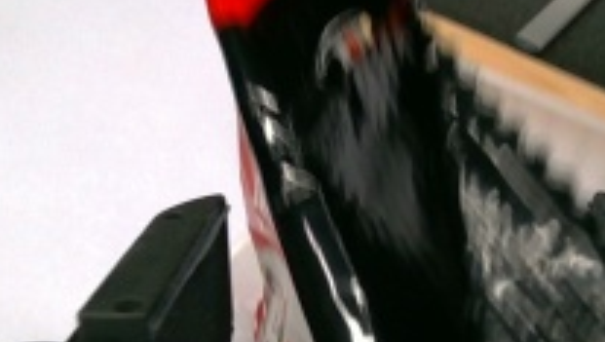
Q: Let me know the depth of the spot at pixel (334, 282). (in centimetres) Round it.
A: 9
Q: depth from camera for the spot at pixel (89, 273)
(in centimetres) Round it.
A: 30
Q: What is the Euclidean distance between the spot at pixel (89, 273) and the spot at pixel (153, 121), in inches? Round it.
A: 4
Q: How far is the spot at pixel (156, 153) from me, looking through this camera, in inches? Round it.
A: 14
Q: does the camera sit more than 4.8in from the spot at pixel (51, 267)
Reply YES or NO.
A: YES.
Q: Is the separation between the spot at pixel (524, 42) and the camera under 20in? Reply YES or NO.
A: NO.
